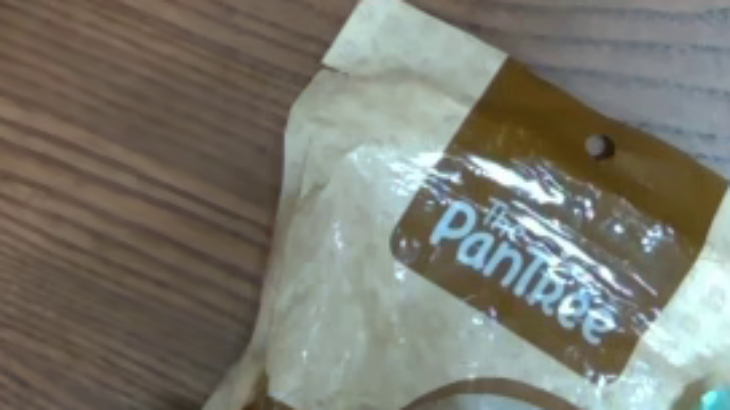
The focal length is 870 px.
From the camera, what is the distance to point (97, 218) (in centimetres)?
26.5

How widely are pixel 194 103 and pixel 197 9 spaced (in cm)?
2.8

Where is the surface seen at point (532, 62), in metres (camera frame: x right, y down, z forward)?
(0.047, -0.040, 0.240)

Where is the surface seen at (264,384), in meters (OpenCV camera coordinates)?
(-0.024, 0.043, 0.217)

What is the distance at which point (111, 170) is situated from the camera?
26.4 centimetres

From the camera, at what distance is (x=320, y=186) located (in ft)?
0.733

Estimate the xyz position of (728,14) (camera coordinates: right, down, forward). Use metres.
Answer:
(0.099, -0.052, 0.230)

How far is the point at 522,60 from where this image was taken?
24.0cm

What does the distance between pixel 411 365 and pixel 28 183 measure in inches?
5.16

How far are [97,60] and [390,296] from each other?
0.116m

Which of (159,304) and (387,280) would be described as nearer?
(387,280)

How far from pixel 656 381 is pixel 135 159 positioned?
0.159 metres

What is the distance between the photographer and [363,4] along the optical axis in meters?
0.243

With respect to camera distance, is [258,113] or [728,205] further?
[258,113]

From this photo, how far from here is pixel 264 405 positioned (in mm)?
215

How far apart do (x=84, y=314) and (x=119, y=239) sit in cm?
2.5

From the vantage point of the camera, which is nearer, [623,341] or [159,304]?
[623,341]

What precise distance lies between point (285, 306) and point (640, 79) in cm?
11.3

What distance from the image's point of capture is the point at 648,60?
235mm

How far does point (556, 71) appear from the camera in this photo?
239 millimetres

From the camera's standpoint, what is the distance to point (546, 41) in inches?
9.42
